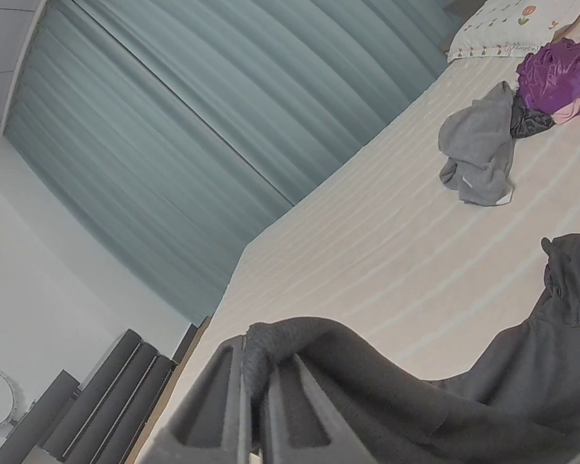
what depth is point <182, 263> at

It's 2.259 m away.

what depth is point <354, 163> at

It's 1.259 m away.

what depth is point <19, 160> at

It's 1.894 m away.

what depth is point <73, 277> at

It's 1.943 m away.

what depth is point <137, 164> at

It's 1.842 m away.

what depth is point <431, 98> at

It's 1.035 m away.

